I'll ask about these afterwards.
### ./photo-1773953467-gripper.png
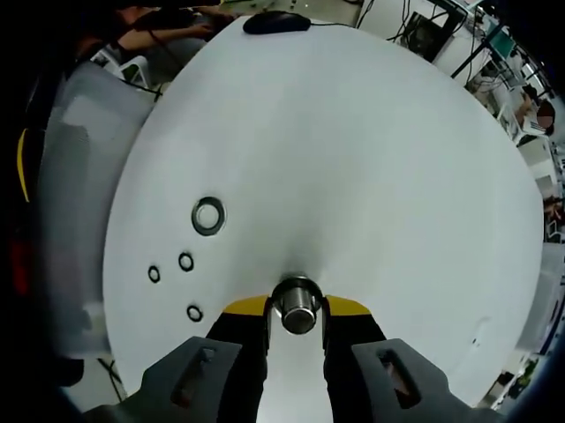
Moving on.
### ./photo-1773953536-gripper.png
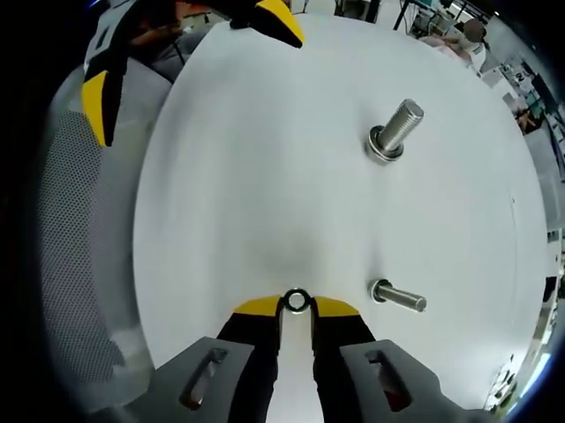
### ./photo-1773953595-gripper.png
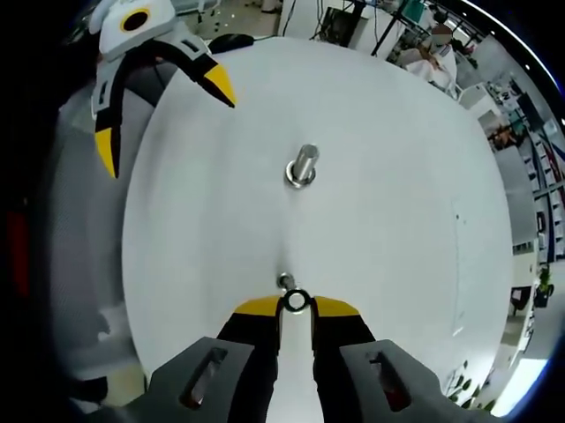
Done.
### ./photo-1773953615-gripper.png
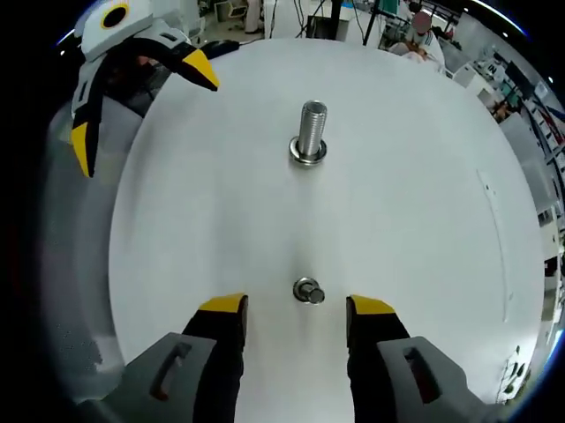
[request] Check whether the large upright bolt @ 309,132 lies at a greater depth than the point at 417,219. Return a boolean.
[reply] false
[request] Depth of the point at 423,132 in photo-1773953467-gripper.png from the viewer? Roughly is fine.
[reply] 7 in
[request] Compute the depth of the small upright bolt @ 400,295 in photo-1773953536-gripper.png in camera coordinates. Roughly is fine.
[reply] 4 in
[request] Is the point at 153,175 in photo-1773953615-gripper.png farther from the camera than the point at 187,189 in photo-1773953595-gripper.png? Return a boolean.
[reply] false
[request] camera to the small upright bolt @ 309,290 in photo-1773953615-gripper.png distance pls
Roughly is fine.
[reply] 5 in
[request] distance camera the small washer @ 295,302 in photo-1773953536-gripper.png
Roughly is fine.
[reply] 5 in
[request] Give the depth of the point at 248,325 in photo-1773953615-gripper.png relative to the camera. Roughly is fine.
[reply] 5 in
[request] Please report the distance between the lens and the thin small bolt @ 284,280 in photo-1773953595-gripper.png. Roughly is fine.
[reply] 8 in
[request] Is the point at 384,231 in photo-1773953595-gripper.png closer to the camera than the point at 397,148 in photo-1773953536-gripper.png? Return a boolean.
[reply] false
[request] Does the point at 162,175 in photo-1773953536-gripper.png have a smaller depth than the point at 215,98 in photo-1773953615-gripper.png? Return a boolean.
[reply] true
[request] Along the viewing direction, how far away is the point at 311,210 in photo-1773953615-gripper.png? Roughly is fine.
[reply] 6 in
